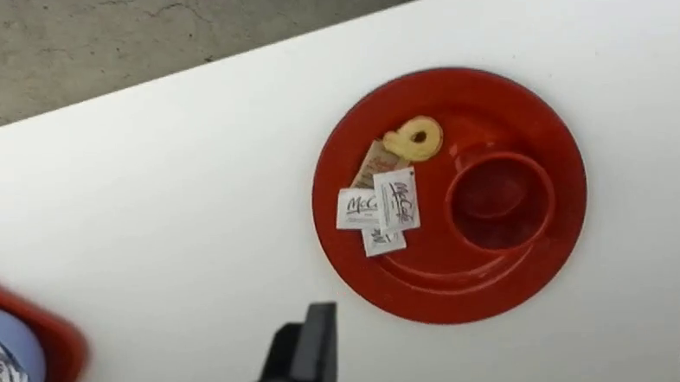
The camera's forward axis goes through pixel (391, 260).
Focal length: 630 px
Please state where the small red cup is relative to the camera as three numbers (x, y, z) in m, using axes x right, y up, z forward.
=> (0.107, 0.055, 0.611)
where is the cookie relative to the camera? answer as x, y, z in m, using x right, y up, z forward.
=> (0.027, 0.112, 0.594)
